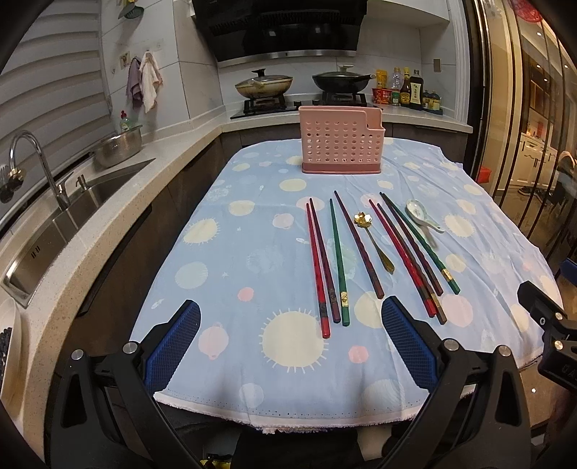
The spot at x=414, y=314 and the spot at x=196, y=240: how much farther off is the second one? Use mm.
about 132 millimeters

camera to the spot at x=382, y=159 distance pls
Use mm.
about 533 millimeters

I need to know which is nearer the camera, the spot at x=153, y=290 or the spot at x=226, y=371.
the spot at x=226, y=371

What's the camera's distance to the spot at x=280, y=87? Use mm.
about 967 millimeters

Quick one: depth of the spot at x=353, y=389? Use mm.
about 153 millimeters

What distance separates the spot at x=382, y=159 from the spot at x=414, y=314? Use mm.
about 452 millimeters

